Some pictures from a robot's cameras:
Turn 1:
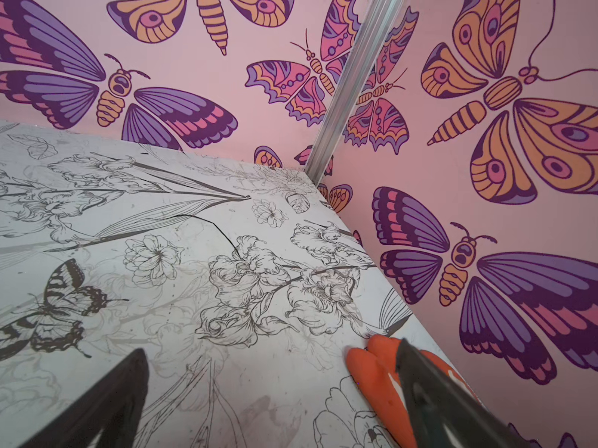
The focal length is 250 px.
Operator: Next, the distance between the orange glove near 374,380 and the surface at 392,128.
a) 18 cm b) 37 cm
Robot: b
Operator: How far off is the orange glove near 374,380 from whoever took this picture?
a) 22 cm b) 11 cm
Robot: a
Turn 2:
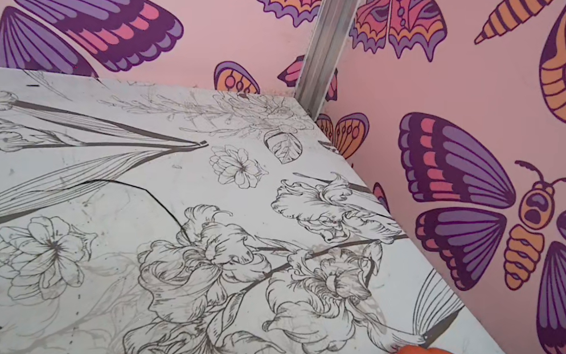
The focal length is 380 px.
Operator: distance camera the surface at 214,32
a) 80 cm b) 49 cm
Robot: b
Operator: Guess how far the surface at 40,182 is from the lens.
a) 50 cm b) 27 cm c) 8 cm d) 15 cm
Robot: b
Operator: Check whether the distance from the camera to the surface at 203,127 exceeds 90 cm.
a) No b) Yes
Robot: a
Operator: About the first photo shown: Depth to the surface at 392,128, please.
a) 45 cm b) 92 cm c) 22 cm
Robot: a
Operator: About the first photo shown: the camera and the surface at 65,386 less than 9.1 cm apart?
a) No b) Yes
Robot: a
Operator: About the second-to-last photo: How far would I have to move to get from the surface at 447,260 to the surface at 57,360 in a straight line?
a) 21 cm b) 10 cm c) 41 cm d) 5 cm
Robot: c
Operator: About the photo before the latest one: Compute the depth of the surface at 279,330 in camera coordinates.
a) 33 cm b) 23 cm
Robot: b
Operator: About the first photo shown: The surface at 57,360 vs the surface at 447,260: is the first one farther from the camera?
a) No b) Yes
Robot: a
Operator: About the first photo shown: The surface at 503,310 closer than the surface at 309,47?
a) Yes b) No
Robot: a
